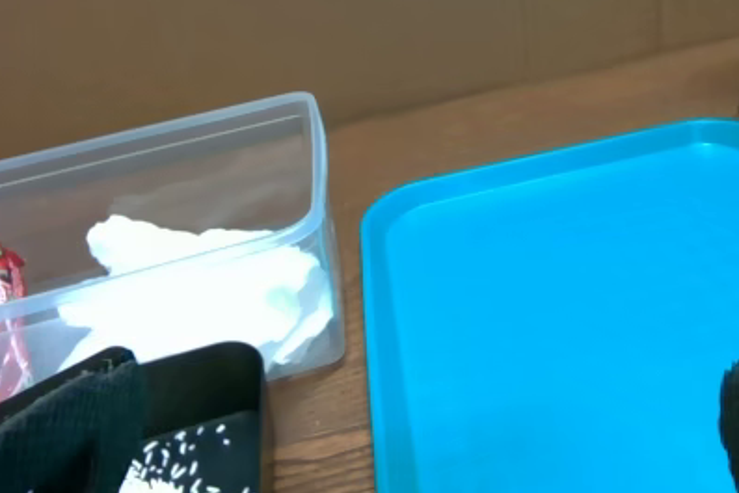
How far ahead of your fingertips is the tub at (x=213, y=138), counting only the way the gripper faces?
[A] 0.323 m [B] 0.150 m
[A]
lateral offset of the tub at (x=213, y=138) from the gripper fingers?
[A] 0.158 m right [B] 0.158 m left
[B]
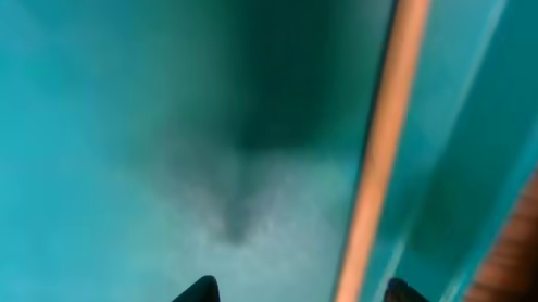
How far ahead of your fingertips is the thin wooden chopstick at (x=382, y=179), counting only the way the gripper faces?
[A] 0.015 m [B] 0.146 m [C] 0.068 m [D] 0.032 m
[A]
lateral offset of the thin wooden chopstick at (x=382, y=179) from the gripper fingers?
[A] 0.023 m left [B] 0.023 m right
[B]
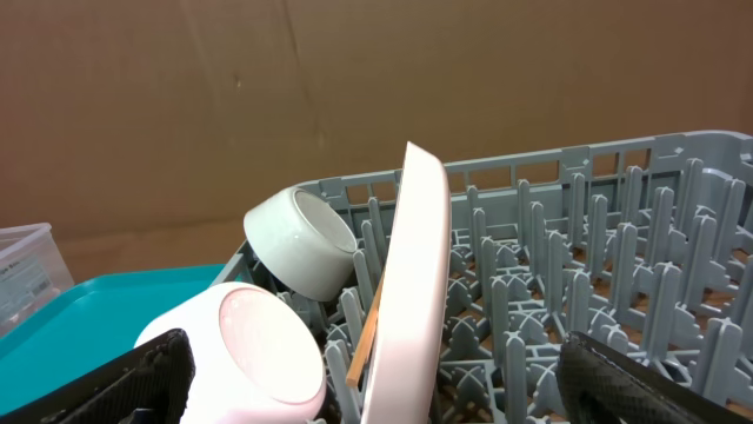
How far ahead of your fingertips is the plate at (x=412, y=295), counting only the way the gripper faces?
[A] 0.019 m [B] 0.063 m [C] 0.035 m
[C]
lateral offset of the plate at (x=412, y=295) from the gripper fingers?
0.013 m right
